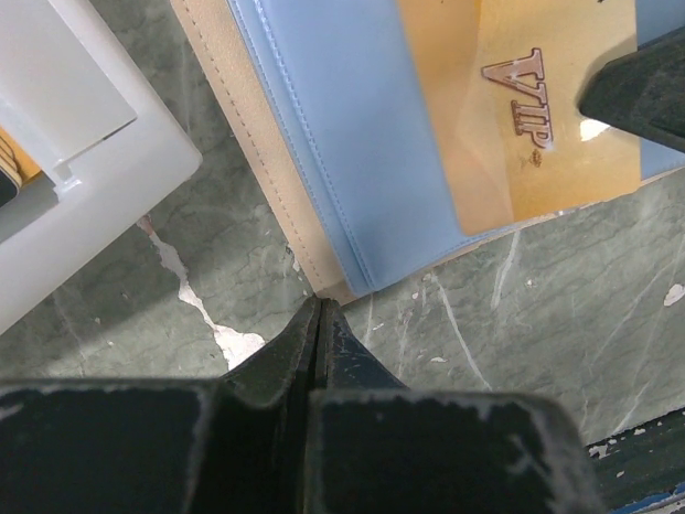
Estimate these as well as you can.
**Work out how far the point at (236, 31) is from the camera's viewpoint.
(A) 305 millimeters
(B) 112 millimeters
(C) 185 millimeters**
(B) 112 millimeters

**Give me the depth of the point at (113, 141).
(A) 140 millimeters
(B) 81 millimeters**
(B) 81 millimeters

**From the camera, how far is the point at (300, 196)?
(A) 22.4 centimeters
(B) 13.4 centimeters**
(B) 13.4 centimeters

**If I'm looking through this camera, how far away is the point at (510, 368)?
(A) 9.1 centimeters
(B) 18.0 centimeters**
(B) 18.0 centimeters

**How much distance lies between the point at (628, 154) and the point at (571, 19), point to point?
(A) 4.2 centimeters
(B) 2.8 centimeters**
(A) 4.2 centimeters

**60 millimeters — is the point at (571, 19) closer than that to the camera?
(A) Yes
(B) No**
(B) No

